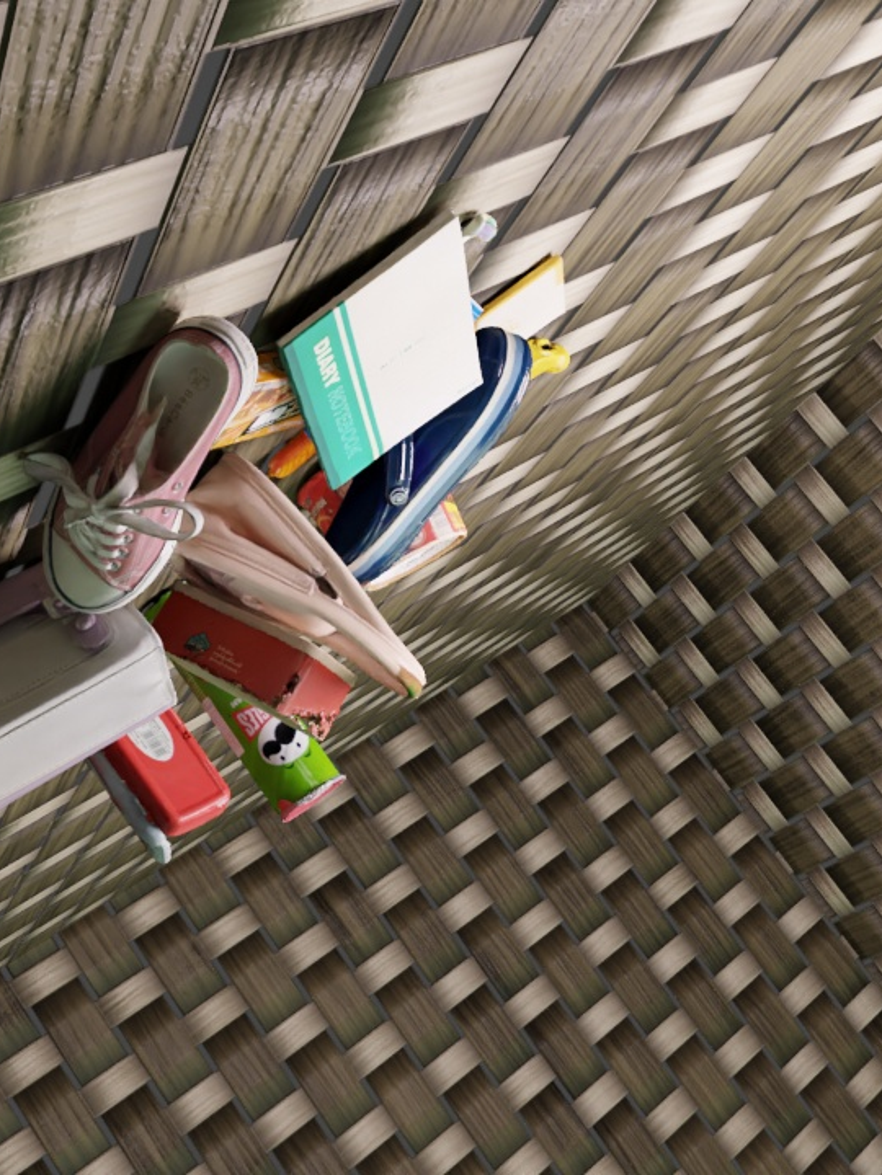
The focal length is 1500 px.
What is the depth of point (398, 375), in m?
1.13
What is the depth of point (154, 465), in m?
0.88
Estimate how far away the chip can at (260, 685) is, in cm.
138.1
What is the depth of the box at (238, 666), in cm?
123.4
